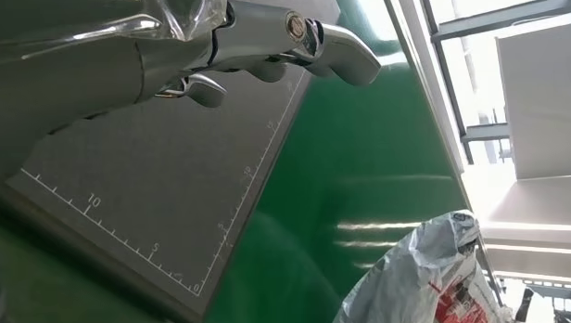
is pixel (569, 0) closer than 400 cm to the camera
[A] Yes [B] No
[A] Yes

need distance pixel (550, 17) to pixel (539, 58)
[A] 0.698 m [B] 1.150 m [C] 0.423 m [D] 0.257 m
[D] 0.257 m

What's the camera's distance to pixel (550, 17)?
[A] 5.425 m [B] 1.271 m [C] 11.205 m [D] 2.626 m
[D] 2.626 m

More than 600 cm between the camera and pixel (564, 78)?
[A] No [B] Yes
[A] No

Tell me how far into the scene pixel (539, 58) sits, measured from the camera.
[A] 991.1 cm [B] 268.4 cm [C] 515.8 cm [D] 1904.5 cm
[B] 268.4 cm

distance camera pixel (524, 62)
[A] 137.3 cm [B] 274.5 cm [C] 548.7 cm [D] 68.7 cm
[B] 274.5 cm

